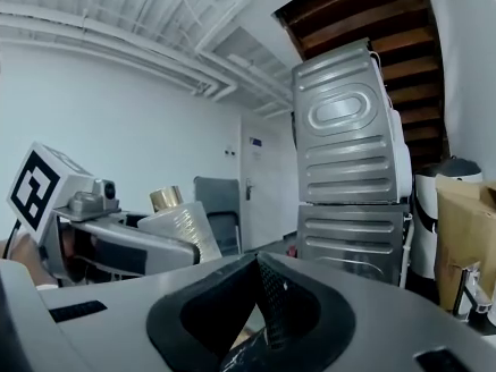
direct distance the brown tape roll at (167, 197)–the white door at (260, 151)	108.6 in.
